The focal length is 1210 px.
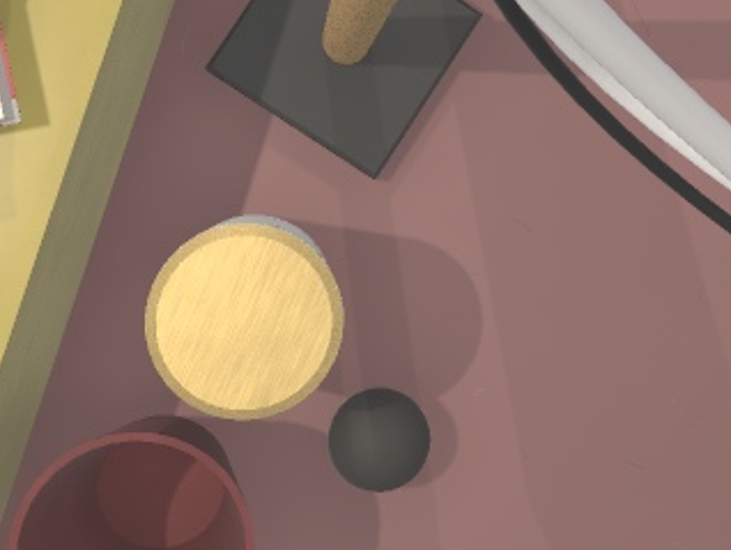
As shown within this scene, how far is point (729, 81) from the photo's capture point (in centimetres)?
53.9

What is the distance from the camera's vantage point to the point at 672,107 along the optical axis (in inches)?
10.67

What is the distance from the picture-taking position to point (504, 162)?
535 mm

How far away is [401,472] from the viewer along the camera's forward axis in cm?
50.3

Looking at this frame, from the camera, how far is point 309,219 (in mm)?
532
